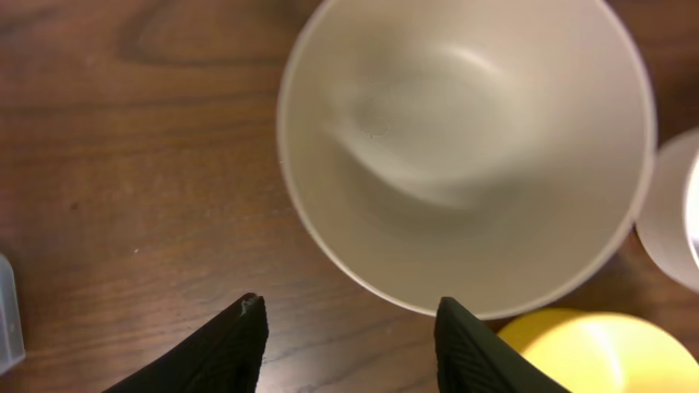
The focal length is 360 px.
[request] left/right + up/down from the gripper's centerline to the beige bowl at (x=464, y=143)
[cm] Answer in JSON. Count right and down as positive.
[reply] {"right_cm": 7.4, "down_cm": -0.8}
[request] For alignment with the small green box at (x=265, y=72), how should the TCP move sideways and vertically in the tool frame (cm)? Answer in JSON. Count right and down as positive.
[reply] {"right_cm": null, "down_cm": null}
